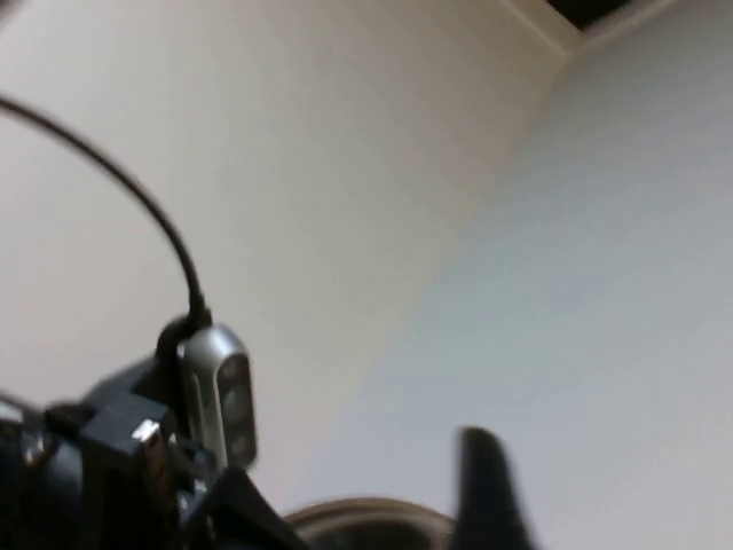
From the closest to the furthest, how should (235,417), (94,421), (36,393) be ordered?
(94,421), (235,417), (36,393)

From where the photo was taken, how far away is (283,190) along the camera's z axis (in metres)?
0.92

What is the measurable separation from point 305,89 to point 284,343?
34.5 cm

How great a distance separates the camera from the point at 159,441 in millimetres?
212

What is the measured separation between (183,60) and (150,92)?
6.2 cm

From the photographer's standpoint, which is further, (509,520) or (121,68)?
(121,68)

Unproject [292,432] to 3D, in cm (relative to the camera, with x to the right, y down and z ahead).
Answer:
(-9.1, 18.1, 88.5)

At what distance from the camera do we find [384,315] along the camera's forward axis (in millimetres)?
953

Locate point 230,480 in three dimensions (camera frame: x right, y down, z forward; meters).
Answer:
(-0.045, 0.064, 0.236)

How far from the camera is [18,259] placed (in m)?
0.81

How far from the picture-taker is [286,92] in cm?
93.5

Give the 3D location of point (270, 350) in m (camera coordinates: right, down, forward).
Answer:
(-0.119, 0.077, 0.885)

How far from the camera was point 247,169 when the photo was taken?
0.90 meters

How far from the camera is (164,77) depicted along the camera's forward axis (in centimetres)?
87.6

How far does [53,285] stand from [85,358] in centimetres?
9.3

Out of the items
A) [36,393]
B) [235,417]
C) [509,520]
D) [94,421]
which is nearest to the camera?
[509,520]

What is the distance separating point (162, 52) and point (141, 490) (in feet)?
2.57

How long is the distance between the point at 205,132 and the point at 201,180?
0.06 metres

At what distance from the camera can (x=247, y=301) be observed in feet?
2.89

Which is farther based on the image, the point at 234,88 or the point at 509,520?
the point at 234,88

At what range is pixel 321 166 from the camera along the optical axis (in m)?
0.94

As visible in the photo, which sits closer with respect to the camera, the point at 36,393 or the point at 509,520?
the point at 509,520

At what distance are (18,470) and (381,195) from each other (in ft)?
2.57
